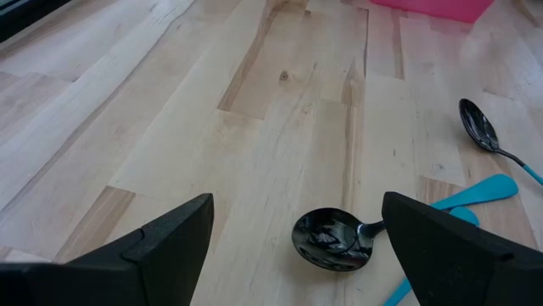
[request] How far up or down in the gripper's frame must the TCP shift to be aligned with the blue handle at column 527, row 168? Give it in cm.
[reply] down: 3.3cm
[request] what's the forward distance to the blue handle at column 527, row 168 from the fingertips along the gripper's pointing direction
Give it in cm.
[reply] 11.6cm
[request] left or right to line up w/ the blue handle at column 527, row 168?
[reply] right
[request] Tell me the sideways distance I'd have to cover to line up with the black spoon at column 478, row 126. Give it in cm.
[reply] right: 17.3cm
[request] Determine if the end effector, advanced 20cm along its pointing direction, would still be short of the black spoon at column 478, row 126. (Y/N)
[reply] N
